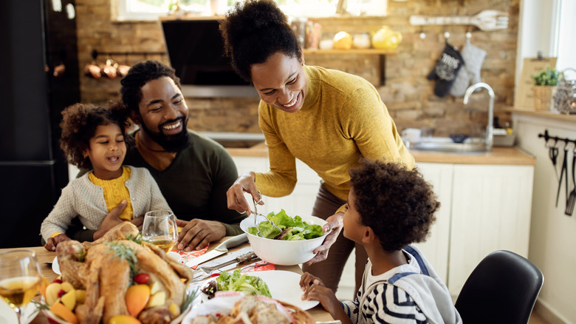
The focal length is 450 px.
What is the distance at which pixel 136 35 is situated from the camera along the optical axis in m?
3.47

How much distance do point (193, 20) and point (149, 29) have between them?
0.54 m

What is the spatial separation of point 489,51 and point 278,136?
215cm

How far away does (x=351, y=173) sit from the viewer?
3.97 ft

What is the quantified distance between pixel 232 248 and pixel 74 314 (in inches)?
24.8

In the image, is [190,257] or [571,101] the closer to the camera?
[190,257]

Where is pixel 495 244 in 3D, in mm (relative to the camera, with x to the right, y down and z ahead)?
(1242, 492, 2688)

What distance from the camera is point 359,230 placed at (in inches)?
45.2

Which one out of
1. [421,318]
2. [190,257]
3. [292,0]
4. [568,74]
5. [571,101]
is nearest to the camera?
[421,318]

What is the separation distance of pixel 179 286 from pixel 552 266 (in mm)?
2346

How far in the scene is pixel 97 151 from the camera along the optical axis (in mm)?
1624

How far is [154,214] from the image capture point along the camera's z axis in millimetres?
1240

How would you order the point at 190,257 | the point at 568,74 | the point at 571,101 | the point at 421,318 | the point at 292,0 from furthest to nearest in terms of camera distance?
the point at 292,0 → the point at 568,74 → the point at 571,101 → the point at 190,257 → the point at 421,318

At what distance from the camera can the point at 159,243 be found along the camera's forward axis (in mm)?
1152

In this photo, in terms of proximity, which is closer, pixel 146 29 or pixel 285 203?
pixel 285 203

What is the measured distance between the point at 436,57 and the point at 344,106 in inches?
80.7

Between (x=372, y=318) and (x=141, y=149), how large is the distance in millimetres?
1256

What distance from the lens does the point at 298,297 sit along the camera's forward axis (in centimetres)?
103

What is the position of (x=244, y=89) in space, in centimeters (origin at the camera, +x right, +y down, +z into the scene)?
(-33, -54, 334)

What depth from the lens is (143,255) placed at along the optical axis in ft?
2.62

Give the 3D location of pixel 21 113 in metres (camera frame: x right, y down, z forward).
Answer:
(-1.81, -0.33, 3.06)

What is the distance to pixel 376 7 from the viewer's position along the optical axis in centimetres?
329

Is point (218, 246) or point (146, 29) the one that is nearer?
point (218, 246)
